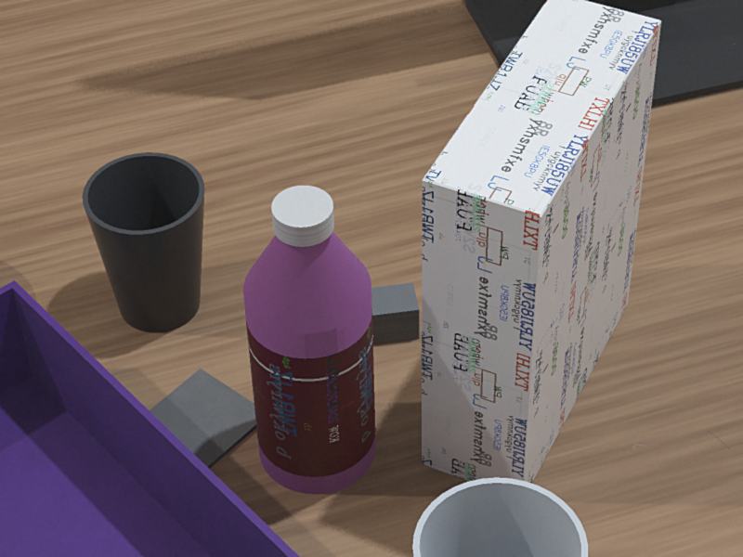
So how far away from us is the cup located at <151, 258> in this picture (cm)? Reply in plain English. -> From the lens, the cup located at <151, 258> is about 100.7 centimetres away.
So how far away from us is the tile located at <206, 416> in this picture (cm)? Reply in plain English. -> From the lens, the tile located at <206, 416> is about 101.0 centimetres away.
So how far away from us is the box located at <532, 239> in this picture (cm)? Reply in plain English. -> From the lens, the box located at <532, 239> is about 83.0 centimetres away.
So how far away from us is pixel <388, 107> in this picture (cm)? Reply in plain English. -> From the lens, pixel <388, 107> is about 120.6 centimetres away.
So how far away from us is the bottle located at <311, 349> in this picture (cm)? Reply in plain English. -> From the lens, the bottle located at <311, 349> is about 89.2 centimetres away.
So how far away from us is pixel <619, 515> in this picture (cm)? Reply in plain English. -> From the lens, pixel <619, 515> is about 95.9 centimetres away.
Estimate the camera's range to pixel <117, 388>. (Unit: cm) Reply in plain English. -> Relative to the camera, pixel <117, 388> sits at a depth of 93.0 centimetres.
